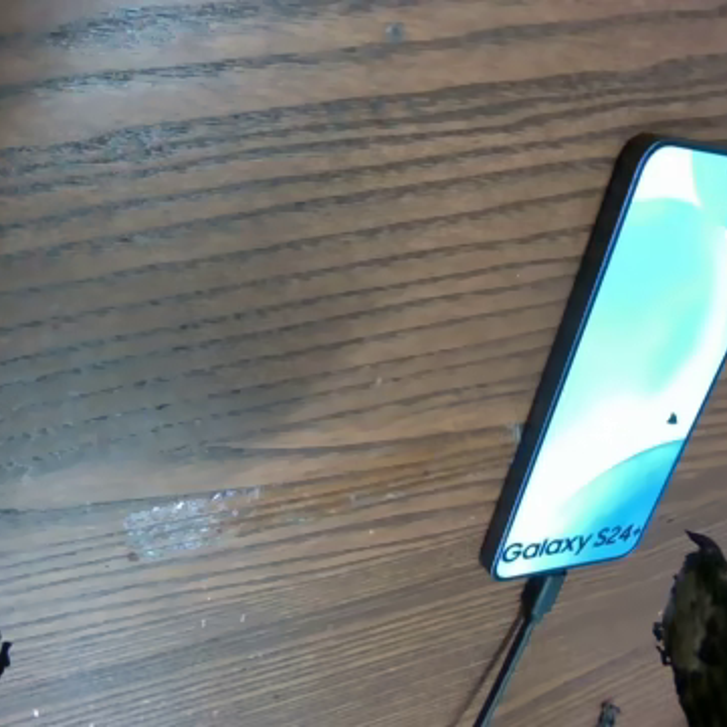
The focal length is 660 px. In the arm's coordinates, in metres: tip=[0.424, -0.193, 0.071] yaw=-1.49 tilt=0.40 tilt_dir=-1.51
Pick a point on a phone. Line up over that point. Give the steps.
Phone: pixel (701, 200)
Spot straight below the gripper: (177, 372)
Error right in the picture ≈ 0.154 m
Error up in the picture ≈ 0.033 m
Picture right, in the arm's axes = (cos(yaw), sin(yaw)) = (cos(-1.49), sin(-1.49)) = (0.081, -0.997)
Picture up, in the arm's axes = (-sin(yaw), cos(yaw)) = (0.997, 0.081)
Move = error right × picture right + error up × picture up = 0.154 × (0.081, -0.997) + 0.033 × (0.997, 0.081) = (0.045, -0.151) m
Goal = tip + move = (0.424, -0.193) + (0.045, -0.151) = (0.469, -0.344) m
Length of the move = √(0.045² + (-0.151)²) = 0.158 m
Lined up before moving (within 0.02 m)? 0.158 ≥ 0.02, so no
